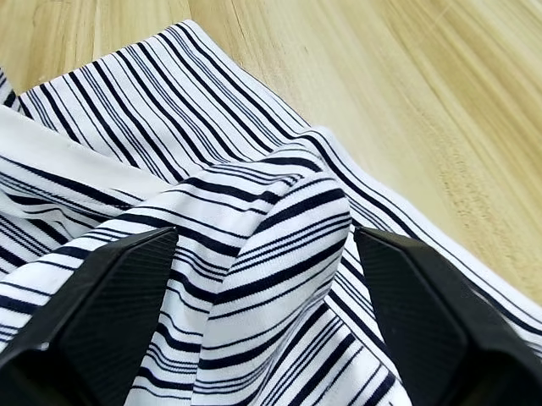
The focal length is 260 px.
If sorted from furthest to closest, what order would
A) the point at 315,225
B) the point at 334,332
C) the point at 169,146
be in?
1. the point at 169,146
2. the point at 334,332
3. the point at 315,225

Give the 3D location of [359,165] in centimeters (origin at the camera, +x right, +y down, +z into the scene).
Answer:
(5.1, -3.1, 14.9)

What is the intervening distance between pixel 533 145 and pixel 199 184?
0.20 meters

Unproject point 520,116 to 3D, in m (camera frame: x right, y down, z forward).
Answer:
(0.162, -0.066, 0.164)

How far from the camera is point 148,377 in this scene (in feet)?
0.32

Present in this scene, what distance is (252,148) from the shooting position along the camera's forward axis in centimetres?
15.4

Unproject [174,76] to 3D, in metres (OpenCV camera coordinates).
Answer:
(-0.066, -0.098, 0.178)

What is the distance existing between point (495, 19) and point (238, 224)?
0.28m

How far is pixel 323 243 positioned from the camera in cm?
8.6

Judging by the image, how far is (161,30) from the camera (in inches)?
7.98

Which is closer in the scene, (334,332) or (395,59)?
(334,332)

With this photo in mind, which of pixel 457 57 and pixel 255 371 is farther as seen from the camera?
pixel 457 57

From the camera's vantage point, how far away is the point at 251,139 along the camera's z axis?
0.515 ft

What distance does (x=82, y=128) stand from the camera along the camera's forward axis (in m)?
0.16

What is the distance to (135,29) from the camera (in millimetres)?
204

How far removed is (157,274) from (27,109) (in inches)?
6.77

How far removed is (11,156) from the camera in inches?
4.38

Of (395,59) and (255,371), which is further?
(395,59)

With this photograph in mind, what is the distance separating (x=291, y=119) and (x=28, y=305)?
156mm

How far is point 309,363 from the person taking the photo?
108mm

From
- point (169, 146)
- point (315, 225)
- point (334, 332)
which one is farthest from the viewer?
point (169, 146)

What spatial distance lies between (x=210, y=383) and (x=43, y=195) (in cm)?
11.2

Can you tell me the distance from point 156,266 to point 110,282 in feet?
0.07
